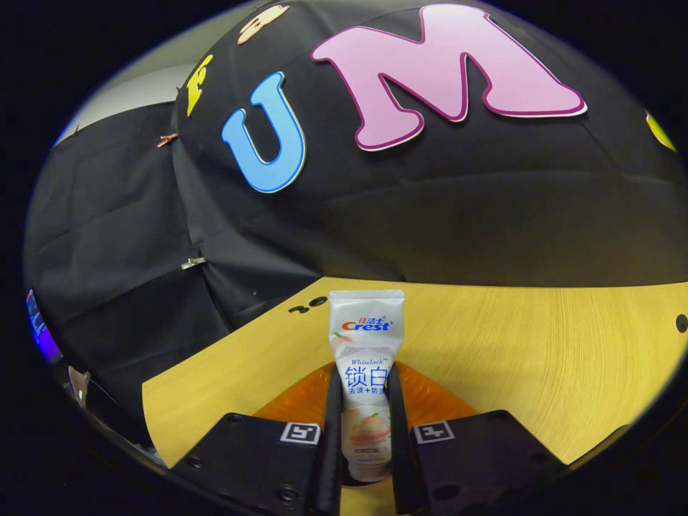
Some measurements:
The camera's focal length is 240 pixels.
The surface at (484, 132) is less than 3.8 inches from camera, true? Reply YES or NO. NO
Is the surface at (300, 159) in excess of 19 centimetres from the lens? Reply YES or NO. YES
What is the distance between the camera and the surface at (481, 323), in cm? 29.6 centimetres.
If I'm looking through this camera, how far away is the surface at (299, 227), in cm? 58.9 centimetres from the camera.
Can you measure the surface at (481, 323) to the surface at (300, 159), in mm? About 477 millimetres apart.
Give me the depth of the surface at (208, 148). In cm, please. I'd estimate 62.3 centimetres.
